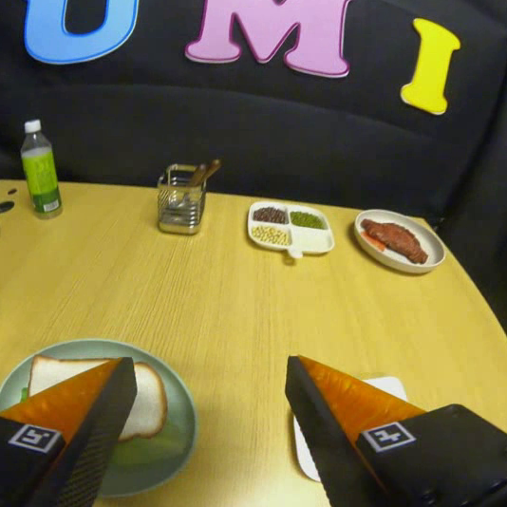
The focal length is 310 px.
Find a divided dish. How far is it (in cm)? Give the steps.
Position in the image: (292, 228)
Opposite edges: (247, 224), (333, 237)
Apparent size = sqrt((333 - 247)^2 + (237 - 224)^2) = 87 px
True size ≈ 16.4 cm
Distance from the camera = focal length * true size / apparent size = 310 * 16.4 / 87 = 58.4 cm
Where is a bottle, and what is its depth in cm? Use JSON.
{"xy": [41, 171], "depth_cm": 51.7}
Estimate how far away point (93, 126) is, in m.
0.657
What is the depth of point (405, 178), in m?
0.707
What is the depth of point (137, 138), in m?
0.676
